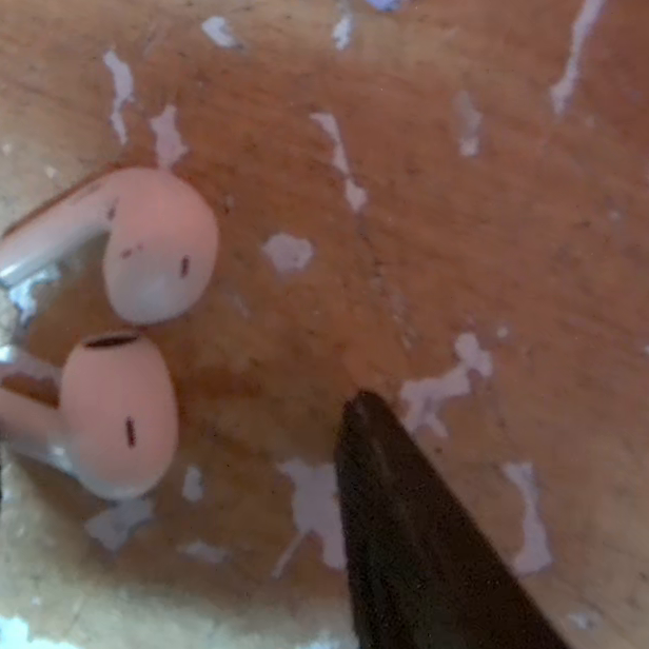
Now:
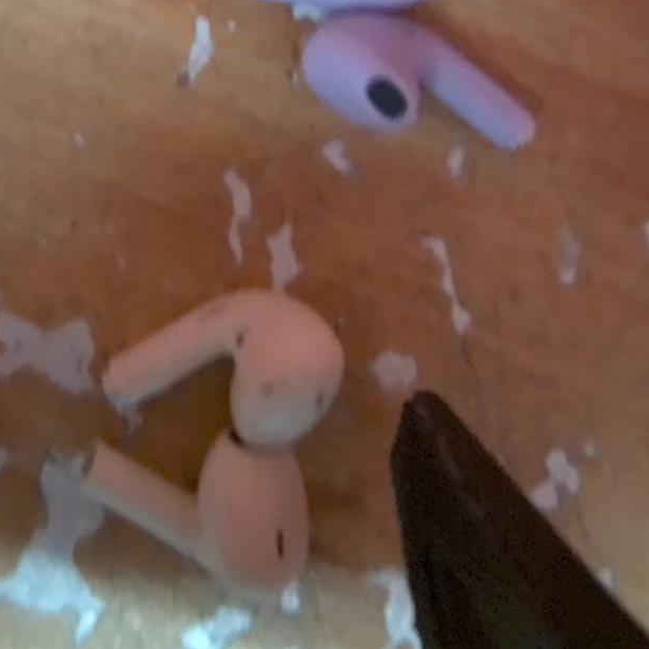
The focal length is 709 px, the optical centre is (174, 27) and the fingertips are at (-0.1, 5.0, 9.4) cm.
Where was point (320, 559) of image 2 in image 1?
[219, 449]
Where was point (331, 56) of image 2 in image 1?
out of view
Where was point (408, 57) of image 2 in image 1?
out of view
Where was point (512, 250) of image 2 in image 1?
[407, 121]
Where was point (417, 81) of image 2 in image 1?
out of view
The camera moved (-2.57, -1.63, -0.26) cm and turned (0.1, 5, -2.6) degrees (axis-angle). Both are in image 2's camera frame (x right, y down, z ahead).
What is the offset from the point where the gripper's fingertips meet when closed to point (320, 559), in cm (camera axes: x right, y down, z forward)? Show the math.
In image 1: (219, 449)
Lens distortion: small
With the camera's turn undone = (219, 449) rotated by (-0.1, -5, 2.6) degrees = (138, 451)
Disparity in x = 138 - 320 = -182 px
Pixels from centre = 138 - 174 = -36 px
Depth = (focal length × move right - pixels from centre × move ahead) / disparity = (709 × (-2.57) - (-36) × (-0.26)) / (-182) = (-1822.13 - 9.36) / (-182) = -1831.49 / (-182) = 10.1 cm
Right of the camera ≈ 2.1 cm
Down from the camera ≈ 7.1 cm
From the fingertips = (right, down, depth) - fingertips = (2.1, 7.1, 10.1) - (-0.1, 5.0, 9.4) = (2.2, 2.1, 0.7) cm
Between the fingers? no
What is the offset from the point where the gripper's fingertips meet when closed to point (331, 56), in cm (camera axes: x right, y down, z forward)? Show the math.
In image 1: out of view, so can't triangulate
Depth ≈ 8.8 cm
Right of the camera = (x - centre x) × depth / focal length = (331 - 174) × 8.8 / 709 = 1.9 cm
Down from the camera = (y - centre y) × depth / focal length = (56 - 27) × 8.8 / 709 = 0.4 cm
From the fingertips = (right, down, depth) - fingertips = (1.9, 0.4, 8.8) - (-0.1, 5.0, 9.4) = (2.0, -4.6, -0.6) cm
Between the fingers? no
